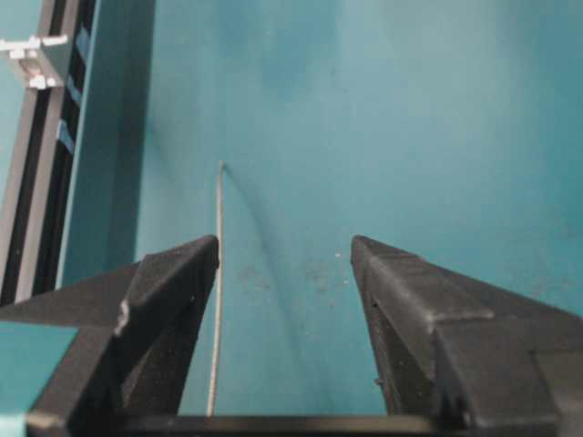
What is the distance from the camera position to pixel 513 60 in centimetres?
31.4

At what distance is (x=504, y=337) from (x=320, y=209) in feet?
0.674

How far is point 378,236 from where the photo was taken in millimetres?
275

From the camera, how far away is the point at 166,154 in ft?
0.975

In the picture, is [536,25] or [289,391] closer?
[289,391]

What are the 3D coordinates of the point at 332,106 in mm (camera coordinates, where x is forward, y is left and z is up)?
(306, -23, 62)

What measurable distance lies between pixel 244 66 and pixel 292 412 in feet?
0.590

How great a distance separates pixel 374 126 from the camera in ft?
0.986

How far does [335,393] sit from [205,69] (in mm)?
181

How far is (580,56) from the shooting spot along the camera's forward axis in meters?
0.314

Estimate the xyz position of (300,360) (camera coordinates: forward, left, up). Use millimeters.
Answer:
(253, -5, -57)

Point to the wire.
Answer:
(219,281)

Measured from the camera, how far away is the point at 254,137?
29.9 cm

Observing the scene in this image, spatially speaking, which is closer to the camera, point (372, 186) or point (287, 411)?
point (287, 411)

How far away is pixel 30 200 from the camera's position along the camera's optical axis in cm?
25.8

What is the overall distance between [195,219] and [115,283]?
0.185 meters

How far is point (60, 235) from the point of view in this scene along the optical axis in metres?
0.266
